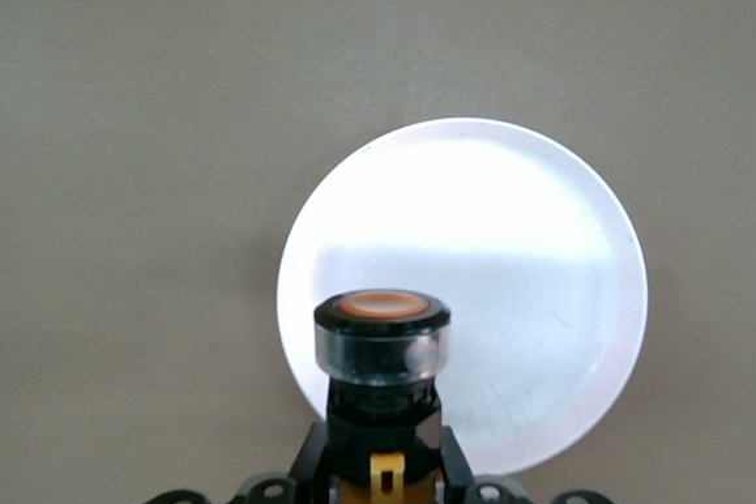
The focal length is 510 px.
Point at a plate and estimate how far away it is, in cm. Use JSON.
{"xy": [477, 213], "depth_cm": 25.4}
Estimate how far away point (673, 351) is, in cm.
27.0
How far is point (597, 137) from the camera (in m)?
0.25
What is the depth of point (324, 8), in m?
0.25
